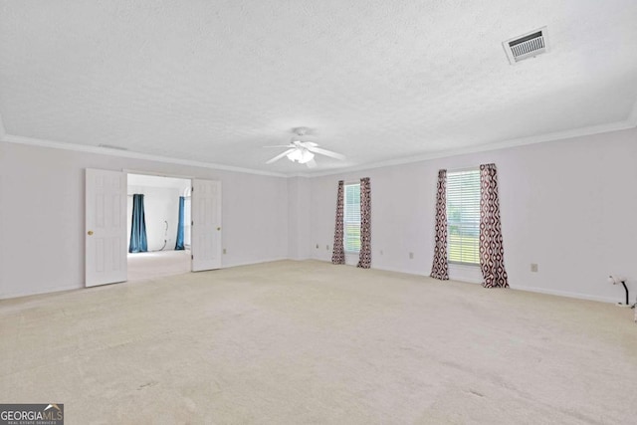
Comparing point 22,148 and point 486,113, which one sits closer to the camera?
point 486,113

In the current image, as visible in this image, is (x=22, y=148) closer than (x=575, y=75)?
No

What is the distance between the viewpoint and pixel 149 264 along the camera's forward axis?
7.89 m

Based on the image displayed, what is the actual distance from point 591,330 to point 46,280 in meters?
7.39

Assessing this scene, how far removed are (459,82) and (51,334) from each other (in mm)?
4728

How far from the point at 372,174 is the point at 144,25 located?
5779mm

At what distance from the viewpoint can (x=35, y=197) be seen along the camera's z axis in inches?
190

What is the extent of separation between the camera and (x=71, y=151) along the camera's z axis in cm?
519

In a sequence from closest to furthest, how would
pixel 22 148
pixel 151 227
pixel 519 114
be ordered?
pixel 519 114, pixel 22 148, pixel 151 227

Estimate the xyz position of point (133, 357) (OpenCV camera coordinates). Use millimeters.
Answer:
(-1575, 1239, 2629)

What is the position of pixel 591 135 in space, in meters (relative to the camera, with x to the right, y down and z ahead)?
(3.94, -1.11, 4.45)

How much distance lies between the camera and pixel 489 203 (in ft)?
17.4

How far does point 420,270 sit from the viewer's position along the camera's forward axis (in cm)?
634

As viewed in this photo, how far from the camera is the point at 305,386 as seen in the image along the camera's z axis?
2.18 metres

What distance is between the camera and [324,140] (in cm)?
494

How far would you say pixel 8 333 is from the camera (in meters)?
3.16

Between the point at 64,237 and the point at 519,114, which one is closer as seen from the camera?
the point at 519,114

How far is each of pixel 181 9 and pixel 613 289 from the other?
19.5 ft

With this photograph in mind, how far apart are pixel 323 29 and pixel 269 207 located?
6.48 meters

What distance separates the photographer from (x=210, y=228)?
696 cm

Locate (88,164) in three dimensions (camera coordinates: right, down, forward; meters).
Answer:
(-4.02, -0.83, 5.38)

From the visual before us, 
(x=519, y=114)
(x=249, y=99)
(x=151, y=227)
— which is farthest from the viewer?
(x=151, y=227)

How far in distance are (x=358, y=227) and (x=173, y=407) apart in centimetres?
612
